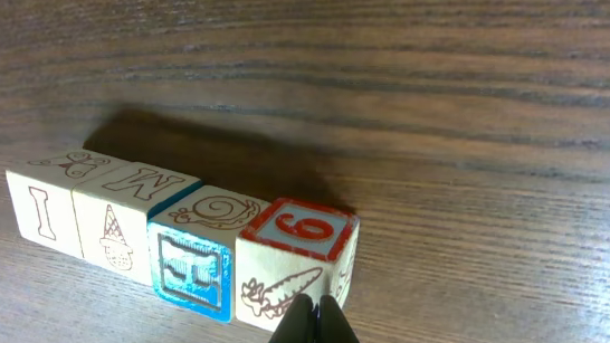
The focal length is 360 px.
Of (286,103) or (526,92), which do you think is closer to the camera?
(526,92)

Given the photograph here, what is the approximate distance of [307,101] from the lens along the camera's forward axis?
0.113 m

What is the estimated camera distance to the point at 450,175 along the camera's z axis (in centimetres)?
10.4

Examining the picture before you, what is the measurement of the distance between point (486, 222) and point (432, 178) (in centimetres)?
2.0

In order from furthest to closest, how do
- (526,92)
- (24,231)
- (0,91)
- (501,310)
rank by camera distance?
(0,91), (24,231), (501,310), (526,92)

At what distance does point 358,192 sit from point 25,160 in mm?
158

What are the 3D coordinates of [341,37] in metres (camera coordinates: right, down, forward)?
(0.010, -0.038, 0.103)

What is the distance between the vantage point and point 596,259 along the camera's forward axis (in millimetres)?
97

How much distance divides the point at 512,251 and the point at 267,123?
0.085 m

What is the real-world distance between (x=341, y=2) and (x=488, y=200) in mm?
70

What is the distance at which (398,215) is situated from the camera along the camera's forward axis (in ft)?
0.374

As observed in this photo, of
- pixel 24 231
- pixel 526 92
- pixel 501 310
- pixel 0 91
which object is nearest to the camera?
pixel 526 92

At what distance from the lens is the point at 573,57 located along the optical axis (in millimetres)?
85

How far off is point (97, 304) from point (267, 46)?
0.164 m

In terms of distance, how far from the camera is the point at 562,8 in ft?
0.273

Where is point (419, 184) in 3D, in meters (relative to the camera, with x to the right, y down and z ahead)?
(0.035, 0.004, 0.108)

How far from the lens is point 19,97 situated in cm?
15.9

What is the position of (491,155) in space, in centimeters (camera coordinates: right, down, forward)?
(5.1, -0.4, 9.9)

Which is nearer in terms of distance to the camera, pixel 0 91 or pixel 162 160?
pixel 162 160

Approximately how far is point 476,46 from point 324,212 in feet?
0.208

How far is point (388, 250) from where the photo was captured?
4.69 inches

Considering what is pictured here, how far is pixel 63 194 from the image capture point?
12.0cm

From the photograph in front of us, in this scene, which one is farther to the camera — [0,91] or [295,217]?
[0,91]
